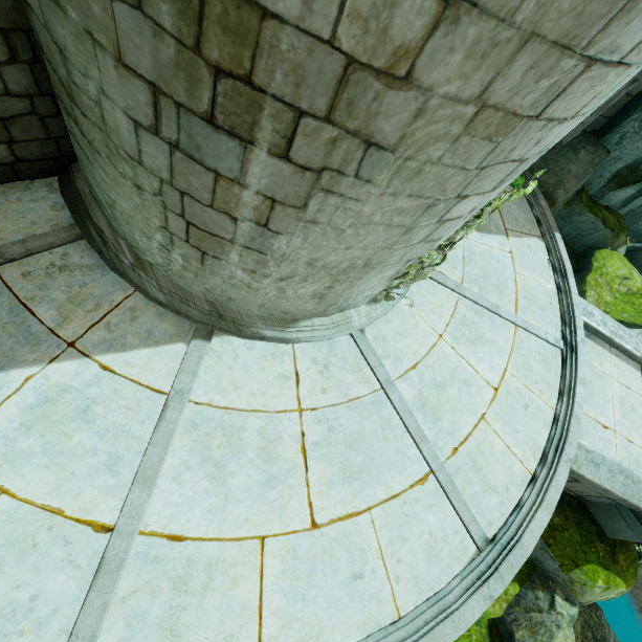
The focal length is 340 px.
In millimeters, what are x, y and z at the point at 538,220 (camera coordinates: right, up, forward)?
(5640, 2596, 8665)

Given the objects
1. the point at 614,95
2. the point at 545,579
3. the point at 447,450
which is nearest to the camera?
the point at 447,450

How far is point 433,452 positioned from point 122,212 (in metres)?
5.28

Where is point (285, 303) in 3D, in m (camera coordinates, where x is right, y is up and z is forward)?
(-0.47, 0.23, 4.45)

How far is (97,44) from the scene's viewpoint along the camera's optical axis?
2214 millimetres

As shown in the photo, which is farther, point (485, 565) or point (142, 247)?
point (485, 565)

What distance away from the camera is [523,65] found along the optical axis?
187cm

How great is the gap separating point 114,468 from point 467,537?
189 inches

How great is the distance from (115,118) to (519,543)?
7.00 meters

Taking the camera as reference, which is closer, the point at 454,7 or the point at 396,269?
the point at 454,7

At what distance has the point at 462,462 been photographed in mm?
5250

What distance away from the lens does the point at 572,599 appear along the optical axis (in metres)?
7.00

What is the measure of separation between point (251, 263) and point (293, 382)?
6.35 ft

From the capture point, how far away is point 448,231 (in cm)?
393

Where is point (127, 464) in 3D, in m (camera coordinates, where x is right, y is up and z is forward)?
(-2.16, -1.60, 3.74)

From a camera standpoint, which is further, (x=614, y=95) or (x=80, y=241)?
(x=614, y=95)

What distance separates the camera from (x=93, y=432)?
374cm

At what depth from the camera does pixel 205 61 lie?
195 centimetres

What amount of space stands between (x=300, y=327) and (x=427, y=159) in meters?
3.04

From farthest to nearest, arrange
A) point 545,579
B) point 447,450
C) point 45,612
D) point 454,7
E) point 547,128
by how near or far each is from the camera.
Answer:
point 545,579, point 447,450, point 45,612, point 547,128, point 454,7

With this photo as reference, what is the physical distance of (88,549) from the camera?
132 inches

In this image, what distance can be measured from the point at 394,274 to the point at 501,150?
2.14 m

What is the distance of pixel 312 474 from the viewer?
14.4ft
